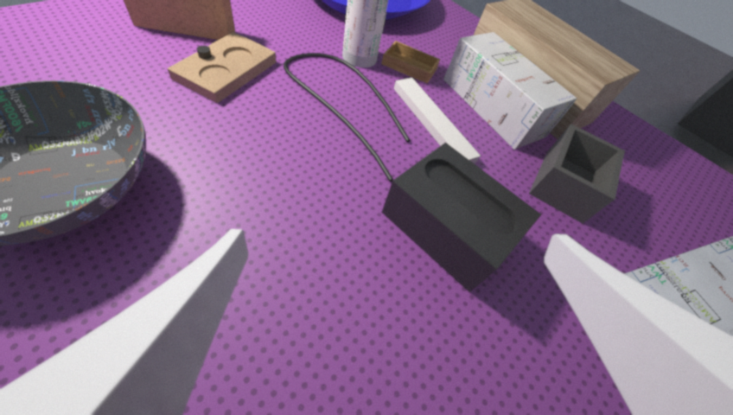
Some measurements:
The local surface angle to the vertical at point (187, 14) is 0°.
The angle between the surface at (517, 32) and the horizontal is 89°.
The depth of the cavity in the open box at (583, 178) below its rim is 3.8 cm.
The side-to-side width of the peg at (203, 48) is 1.5 cm.
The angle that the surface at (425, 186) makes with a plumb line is 90°.
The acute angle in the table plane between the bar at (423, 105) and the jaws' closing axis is 61°.
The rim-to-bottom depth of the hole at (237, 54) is 0.4 cm.
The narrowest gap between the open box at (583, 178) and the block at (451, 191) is 7.0 cm.
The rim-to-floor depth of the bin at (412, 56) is 1.3 cm.
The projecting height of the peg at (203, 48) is 0.9 cm.
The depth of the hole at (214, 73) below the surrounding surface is 0.3 cm.
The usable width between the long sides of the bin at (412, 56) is 3.8 cm.
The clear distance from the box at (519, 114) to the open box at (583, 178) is 1.9 cm.
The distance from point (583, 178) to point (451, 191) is 14.2 cm.
